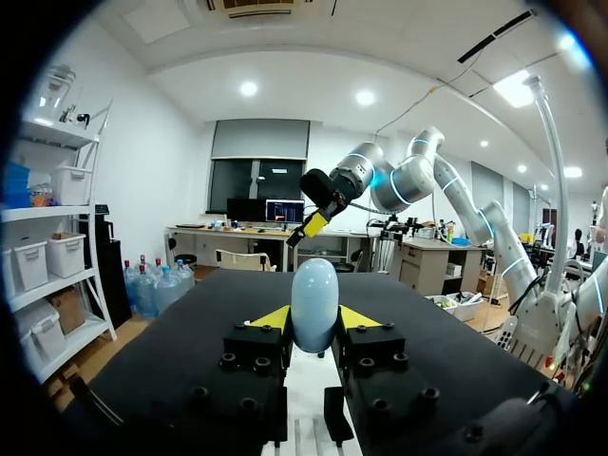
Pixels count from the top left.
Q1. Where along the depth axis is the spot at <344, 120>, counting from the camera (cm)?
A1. 264.7

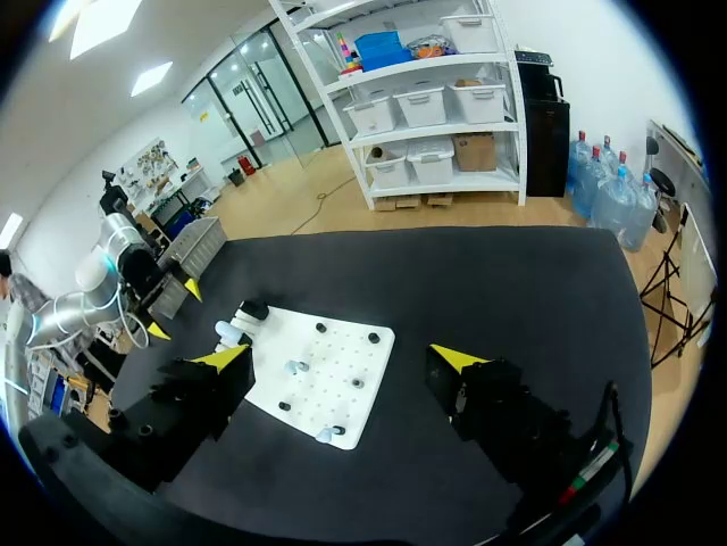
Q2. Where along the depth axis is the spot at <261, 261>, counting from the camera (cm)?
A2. 51.8

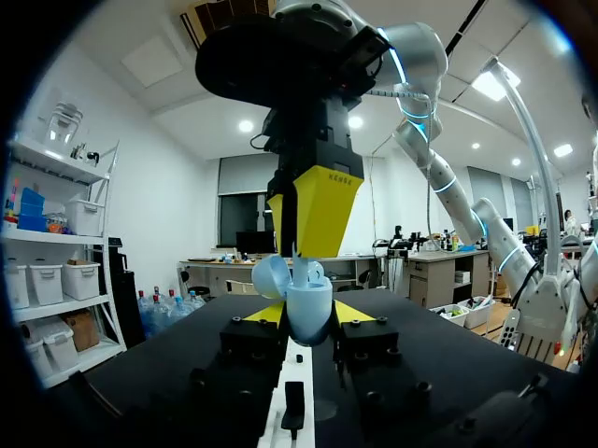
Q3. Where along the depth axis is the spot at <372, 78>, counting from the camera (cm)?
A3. 8.3

